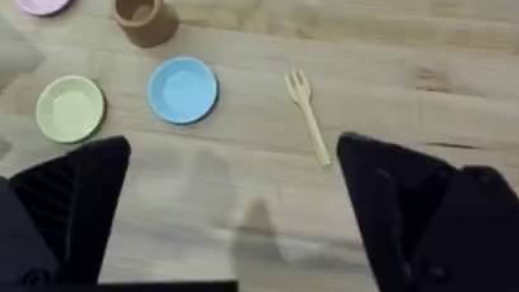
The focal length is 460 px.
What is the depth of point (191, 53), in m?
0.55
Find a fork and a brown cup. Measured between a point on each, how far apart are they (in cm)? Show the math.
Fork: pixel (297, 85), depth ≈ 51.8 cm
Brown cup: pixel (145, 17), depth ≈ 49.8 cm
Gap in the image plane ≈ 18.1 cm
Depth gap = 51.8 − 49.8 = 2.0 cm
Distance = √(gap in the image plane² + depth gap²) = √(18.1² + 2.0²) = 18.2 cm
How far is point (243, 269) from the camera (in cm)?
47.5
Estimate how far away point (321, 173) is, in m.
0.49
